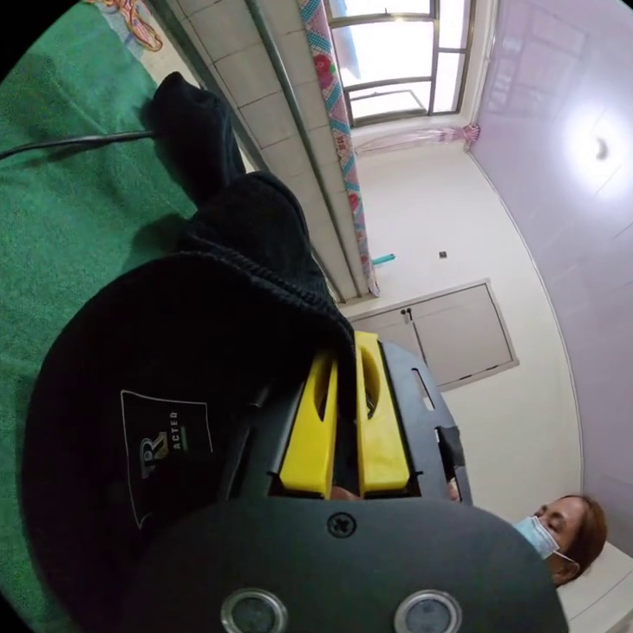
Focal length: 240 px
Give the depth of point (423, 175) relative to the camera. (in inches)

139.5 in

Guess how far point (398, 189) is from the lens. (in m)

3.570 m

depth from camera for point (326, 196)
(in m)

1.472 m

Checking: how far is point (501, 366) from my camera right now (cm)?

251.0 cm

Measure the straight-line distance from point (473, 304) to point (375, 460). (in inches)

136.1 in

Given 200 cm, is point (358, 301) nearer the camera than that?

no

